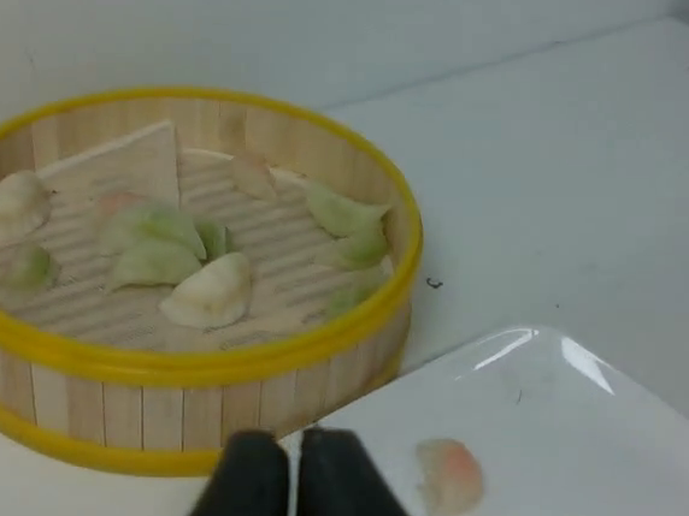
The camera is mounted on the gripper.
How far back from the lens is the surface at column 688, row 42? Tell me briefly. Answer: The distance between the lens and the surface at column 688, row 42 is 98.4 cm.
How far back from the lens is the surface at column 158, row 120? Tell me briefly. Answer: The distance between the lens and the surface at column 158, row 120 is 67.1 cm.
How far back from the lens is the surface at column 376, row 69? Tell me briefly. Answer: The distance between the lens and the surface at column 376, row 69 is 81.9 cm.
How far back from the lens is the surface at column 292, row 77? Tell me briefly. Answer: The distance between the lens and the surface at column 292, row 77 is 77.0 cm.
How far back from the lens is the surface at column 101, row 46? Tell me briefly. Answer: The distance between the lens and the surface at column 101, row 46 is 65.5 cm.
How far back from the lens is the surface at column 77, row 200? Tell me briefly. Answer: The distance between the lens and the surface at column 77, row 200 is 61.6 cm.
